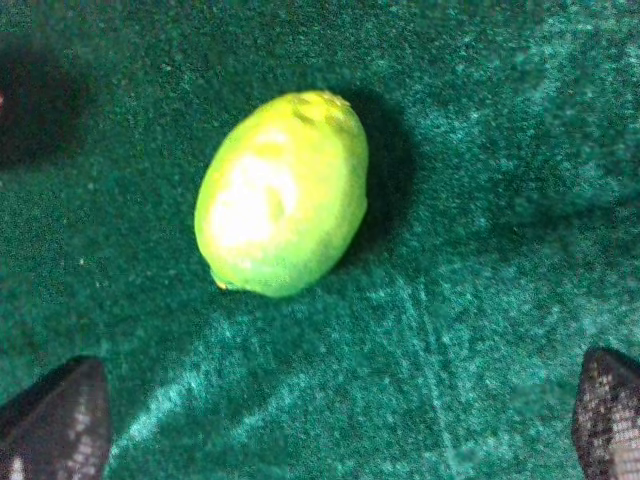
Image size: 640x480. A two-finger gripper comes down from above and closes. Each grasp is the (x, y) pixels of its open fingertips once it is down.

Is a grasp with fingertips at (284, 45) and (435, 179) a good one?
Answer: No

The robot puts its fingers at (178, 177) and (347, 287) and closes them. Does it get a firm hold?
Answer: Yes

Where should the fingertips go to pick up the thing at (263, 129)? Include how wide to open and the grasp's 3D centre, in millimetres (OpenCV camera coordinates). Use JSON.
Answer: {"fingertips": [[198, 140], [381, 237]], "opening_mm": 85, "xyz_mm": [-11, -22, 249]}

